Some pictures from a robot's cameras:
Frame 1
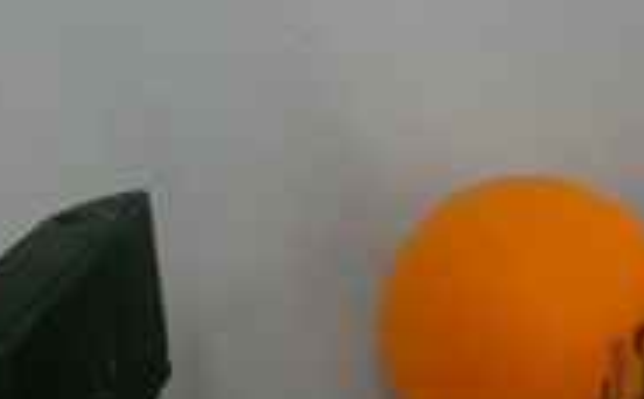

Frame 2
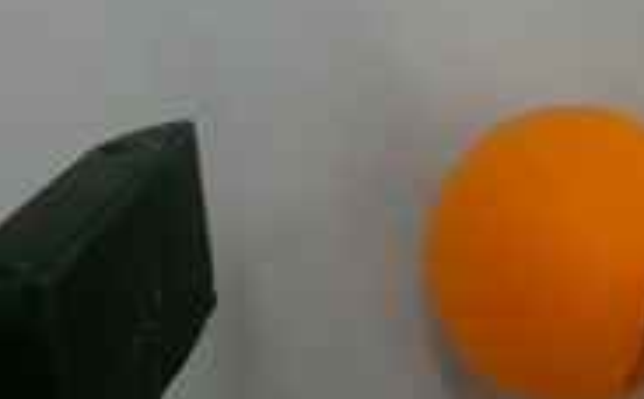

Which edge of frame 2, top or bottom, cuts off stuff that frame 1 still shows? top
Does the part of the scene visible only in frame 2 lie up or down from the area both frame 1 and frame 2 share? down
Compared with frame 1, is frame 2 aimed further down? yes
